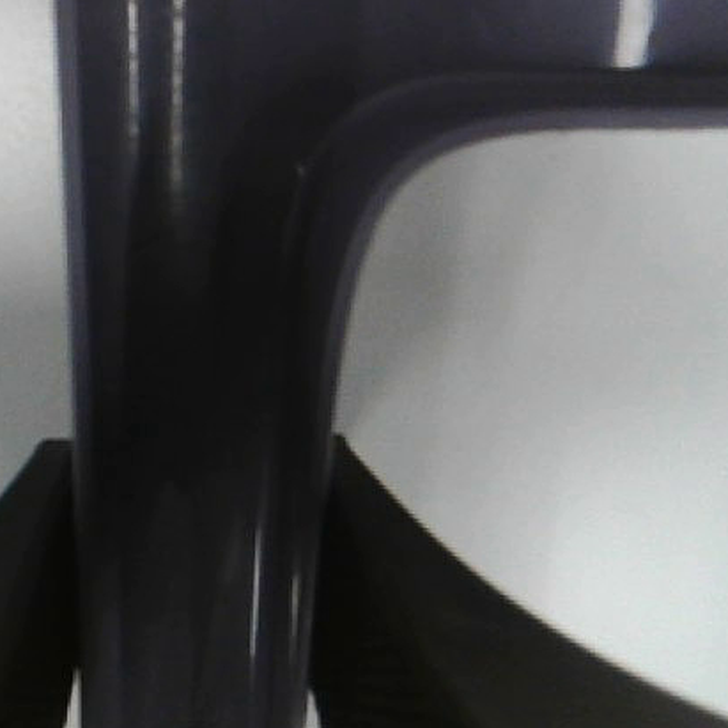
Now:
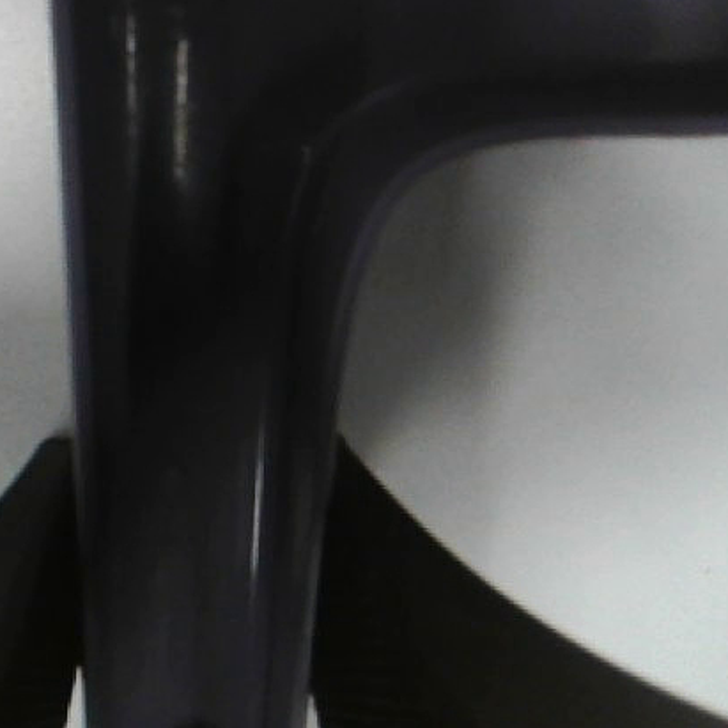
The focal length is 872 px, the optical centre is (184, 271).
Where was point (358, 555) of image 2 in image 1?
on the gripper
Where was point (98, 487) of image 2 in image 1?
moved
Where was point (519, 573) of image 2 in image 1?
[625, 580]
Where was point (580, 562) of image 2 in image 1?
[679, 574]
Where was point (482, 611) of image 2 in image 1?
on the gripper
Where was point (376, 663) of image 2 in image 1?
on the gripper
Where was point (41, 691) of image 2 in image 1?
on the gripper
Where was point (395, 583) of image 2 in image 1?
on the gripper
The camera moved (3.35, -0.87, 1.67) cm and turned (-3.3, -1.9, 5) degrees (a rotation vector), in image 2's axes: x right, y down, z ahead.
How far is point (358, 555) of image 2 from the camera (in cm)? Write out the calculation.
In image 1: it moves with the camera, so can't triangulate
Depth by eye: about 8.7 cm
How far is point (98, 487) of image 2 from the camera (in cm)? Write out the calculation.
In image 1: it moved, so can't triangulate
Depth by eye: about 12.2 cm
